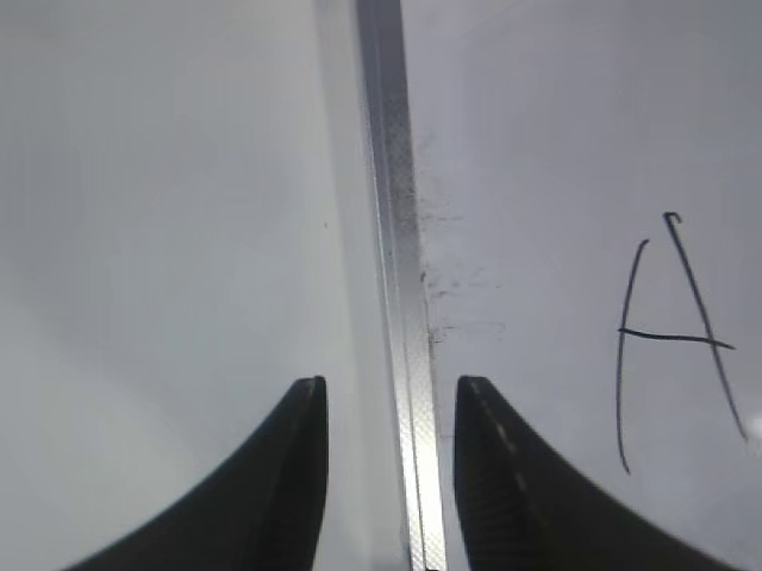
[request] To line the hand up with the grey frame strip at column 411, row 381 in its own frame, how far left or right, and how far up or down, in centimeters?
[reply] 1.0cm to the right / 6.6cm down
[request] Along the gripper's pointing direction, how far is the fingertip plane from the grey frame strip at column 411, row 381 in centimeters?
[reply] Approx. 12.6cm
